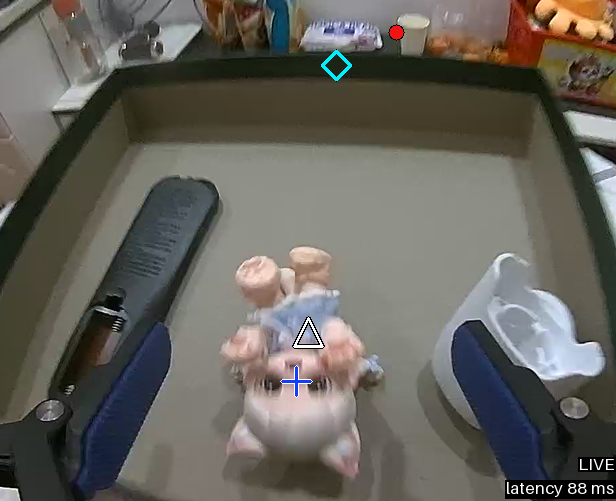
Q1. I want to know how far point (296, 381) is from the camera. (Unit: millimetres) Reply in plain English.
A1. 134 mm, roughly.

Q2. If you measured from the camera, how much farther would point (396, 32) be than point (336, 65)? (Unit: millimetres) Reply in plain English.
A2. Close to 723 mm.

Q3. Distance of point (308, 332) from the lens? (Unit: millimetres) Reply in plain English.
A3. I'd estimate 140 mm.

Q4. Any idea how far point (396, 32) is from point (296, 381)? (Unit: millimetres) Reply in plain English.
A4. ~1040 mm

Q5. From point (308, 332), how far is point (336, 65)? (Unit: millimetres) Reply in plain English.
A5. They're about 162 mm apart.

